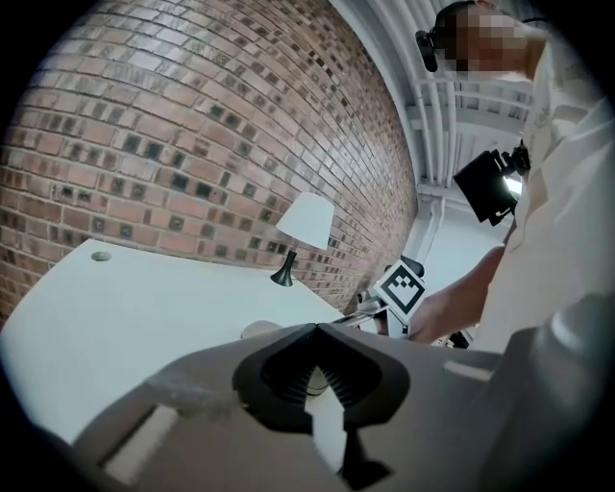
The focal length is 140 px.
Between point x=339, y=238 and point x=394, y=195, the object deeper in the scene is point x=394, y=195.
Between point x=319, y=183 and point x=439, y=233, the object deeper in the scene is point x=439, y=233.
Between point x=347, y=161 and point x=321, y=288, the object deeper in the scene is point x=321, y=288.
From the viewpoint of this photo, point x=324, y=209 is 49.3 centimetres away.
